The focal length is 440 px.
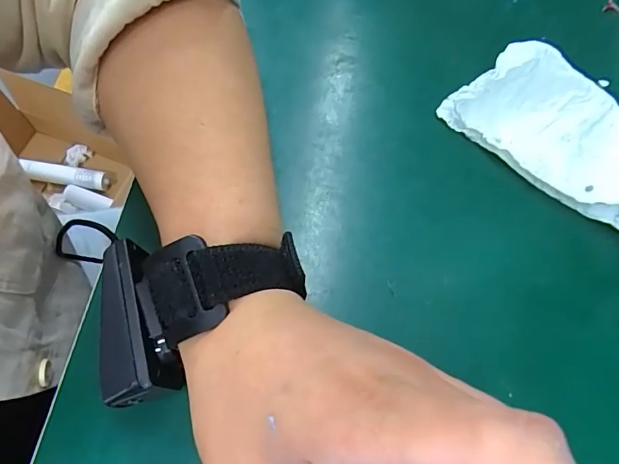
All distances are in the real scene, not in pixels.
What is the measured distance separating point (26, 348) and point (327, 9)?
11.38 inches

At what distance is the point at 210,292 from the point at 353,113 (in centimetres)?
17.0

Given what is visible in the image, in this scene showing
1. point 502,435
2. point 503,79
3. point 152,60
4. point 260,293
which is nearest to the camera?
point 502,435

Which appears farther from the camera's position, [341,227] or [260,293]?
[341,227]

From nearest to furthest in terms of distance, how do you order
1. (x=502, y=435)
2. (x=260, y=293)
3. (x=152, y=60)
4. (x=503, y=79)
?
(x=502, y=435) < (x=260, y=293) < (x=152, y=60) < (x=503, y=79)

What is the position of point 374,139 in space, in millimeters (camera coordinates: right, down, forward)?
(38, -55, 270)

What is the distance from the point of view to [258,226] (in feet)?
0.583

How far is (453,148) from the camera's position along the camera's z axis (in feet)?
0.896

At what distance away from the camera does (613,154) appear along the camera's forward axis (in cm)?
27.1

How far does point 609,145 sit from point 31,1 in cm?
31.7

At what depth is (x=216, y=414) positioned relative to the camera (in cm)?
13.7

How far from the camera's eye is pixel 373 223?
25.0cm

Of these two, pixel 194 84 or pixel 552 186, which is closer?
pixel 194 84

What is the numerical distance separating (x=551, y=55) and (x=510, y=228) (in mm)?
107

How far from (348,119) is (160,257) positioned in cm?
16.3

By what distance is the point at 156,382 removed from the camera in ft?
0.579

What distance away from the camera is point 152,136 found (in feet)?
0.611

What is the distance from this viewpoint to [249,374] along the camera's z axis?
0.134m

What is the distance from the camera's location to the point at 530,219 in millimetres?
259

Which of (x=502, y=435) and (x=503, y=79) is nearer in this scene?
(x=502, y=435)

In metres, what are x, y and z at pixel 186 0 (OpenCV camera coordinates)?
(-0.057, -0.107, 0.206)

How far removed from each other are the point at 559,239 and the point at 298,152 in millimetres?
155

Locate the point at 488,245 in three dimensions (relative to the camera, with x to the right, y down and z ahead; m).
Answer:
(0.099, 0.008, 0.252)
